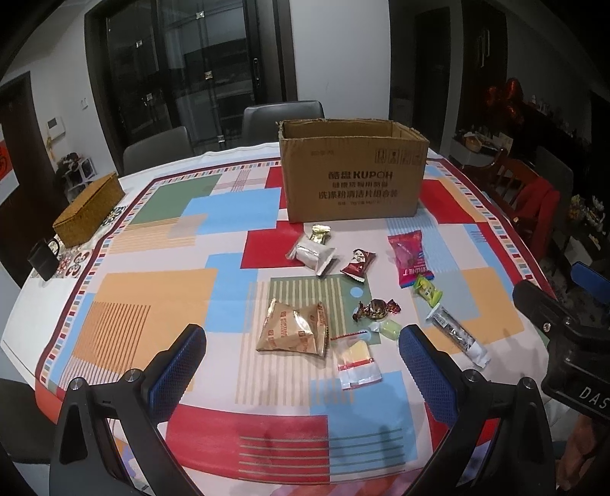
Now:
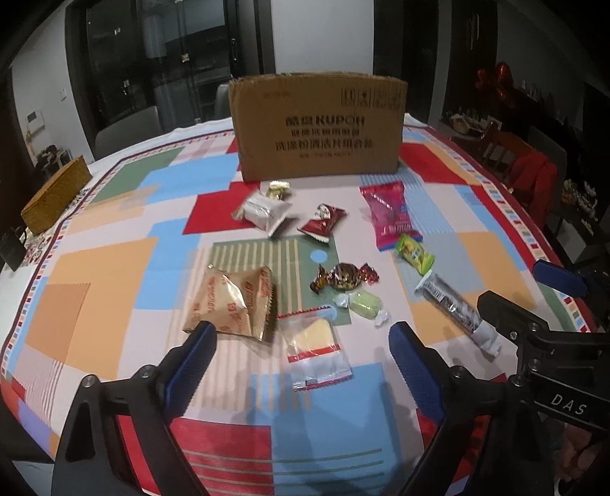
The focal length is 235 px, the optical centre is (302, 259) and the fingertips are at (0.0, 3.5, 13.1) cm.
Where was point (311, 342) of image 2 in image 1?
[354, 356]
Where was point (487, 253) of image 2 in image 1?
[485, 287]
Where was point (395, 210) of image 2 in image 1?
[414, 256]
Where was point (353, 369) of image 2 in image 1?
[383, 375]
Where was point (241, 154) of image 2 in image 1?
[289, 200]
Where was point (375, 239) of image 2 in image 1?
[398, 278]
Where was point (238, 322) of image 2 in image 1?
[304, 344]
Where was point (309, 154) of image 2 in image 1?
[345, 202]
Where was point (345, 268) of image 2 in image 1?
[377, 303]
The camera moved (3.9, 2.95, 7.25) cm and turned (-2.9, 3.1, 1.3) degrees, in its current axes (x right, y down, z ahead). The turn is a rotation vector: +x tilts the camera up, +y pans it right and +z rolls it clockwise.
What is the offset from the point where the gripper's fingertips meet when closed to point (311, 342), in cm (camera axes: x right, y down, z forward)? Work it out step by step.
Match in image 1: (354, 356)
Lens distortion: too large to triangulate
Depth ≈ 16.8 cm
Right of the camera ≈ 0.7 cm
Down from the camera ≈ 6.2 cm
Offset = (right, down, depth) - fingertips = (0.7, 6.2, 16.8) - (0.0, 3.5, 13.1) = (0.7, 2.7, 3.7) cm
Between the fingers? no
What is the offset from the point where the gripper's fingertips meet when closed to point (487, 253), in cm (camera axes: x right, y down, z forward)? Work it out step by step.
Match in image 1: (485, 287)
Lens distortion: too large to triangulate
Depth ≈ 22.6 cm
Right of the camera ≈ 23.1 cm
Down from the camera ≈ -0.7 cm
Offset = (right, down, depth) - fingertips = (23.1, -0.7, 22.6) - (0.0, 3.5, 13.1) = (23.1, -4.2, 9.5) cm
Between the fingers? no
